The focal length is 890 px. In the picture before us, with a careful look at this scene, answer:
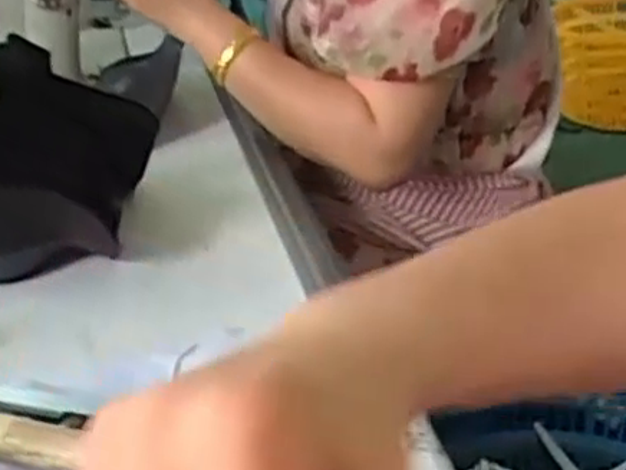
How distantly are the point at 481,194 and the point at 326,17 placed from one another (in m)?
0.268

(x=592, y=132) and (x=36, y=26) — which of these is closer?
(x=36, y=26)

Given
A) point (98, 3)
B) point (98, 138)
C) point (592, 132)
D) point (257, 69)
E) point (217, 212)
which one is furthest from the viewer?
point (592, 132)

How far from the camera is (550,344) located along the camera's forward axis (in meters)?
0.292

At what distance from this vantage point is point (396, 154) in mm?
790

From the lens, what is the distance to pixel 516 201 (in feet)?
3.125

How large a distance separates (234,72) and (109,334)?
12.11 inches

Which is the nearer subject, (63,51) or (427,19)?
(427,19)

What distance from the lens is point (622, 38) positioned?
8.457 feet

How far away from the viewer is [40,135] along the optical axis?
1.935 feet

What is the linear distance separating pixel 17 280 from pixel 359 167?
0.312 meters

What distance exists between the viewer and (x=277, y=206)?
2.518 ft

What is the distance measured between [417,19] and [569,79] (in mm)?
1950

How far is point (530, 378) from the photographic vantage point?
0.948 feet

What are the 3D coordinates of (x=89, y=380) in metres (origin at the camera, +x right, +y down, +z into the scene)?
(-0.138, 0.089, 0.542)

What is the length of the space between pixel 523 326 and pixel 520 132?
657 millimetres

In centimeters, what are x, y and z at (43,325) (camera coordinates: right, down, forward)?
(-18.8, 6.3, 61.6)

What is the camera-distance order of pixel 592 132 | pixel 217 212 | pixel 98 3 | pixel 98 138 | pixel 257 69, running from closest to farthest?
1. pixel 98 138
2. pixel 217 212
3. pixel 257 69
4. pixel 98 3
5. pixel 592 132

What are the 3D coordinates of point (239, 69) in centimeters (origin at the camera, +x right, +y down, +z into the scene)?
(-6.7, -14.9, 80.3)

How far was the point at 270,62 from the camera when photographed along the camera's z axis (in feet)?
2.614

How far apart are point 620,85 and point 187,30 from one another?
1.964m

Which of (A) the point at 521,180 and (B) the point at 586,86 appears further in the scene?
(B) the point at 586,86

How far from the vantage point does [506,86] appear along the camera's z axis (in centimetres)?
89.0
